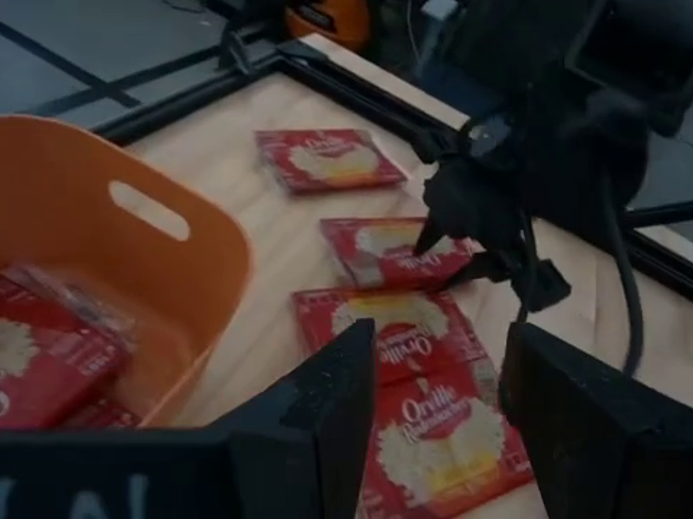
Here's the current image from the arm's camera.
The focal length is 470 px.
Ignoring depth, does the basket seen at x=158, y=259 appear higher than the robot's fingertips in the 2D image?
Yes.
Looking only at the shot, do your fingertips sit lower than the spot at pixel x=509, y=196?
Yes.
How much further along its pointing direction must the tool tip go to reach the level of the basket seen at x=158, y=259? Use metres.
0.19 m along the approach axis.
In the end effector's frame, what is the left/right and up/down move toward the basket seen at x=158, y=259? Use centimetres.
The gripper should go 17 cm left and 5 cm down.
